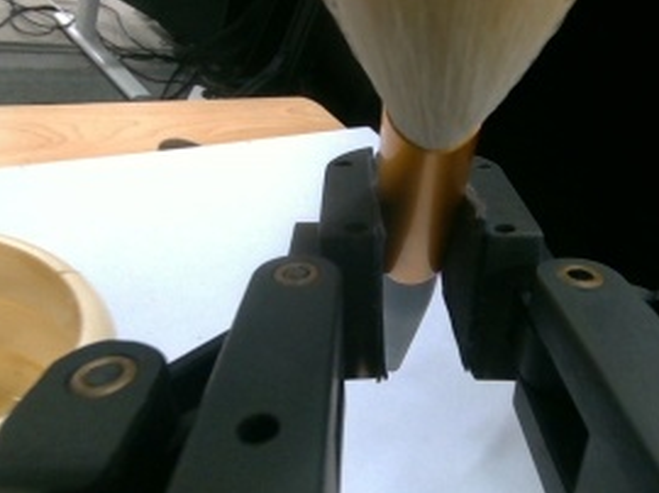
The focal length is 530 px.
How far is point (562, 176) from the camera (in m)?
1.190
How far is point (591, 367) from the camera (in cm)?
6.3
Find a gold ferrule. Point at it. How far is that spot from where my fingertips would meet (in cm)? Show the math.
Where the fingertips would meet: pixel (401, 223), depth: about 10.8 cm
Gold ferrule: pixel (423, 174), depth: about 9.2 cm
Forward = object depth - fingertip depth = 9.2 - 10.8 = -1.6 cm
Right of the fingertips: about 0.3 cm
Down from the fingertips: about -0.8 cm
Total distance = sqrt(forward^2 + right^2 + down^2) = sqrt((-1.6)^2 + 0.3^2 + (-0.8)^2) = 1.8 cm
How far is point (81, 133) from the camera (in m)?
0.441
